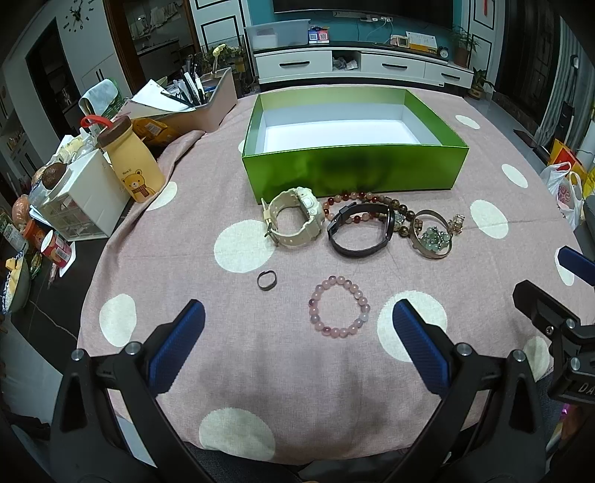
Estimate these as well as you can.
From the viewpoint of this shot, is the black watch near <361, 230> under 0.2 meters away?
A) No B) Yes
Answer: A)
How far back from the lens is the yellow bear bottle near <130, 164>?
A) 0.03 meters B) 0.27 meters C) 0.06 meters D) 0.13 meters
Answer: B)
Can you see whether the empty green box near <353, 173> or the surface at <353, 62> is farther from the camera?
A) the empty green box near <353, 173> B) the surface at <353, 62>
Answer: B)
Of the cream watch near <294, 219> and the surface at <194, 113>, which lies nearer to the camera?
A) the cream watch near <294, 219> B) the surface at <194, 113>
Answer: A)
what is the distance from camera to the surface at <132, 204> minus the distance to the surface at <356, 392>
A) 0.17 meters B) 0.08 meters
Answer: A)
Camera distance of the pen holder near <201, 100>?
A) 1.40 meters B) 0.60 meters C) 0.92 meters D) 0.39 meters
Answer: D)
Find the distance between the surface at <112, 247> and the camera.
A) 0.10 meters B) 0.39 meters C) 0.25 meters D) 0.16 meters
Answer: C)
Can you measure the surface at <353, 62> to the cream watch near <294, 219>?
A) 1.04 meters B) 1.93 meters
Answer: B)
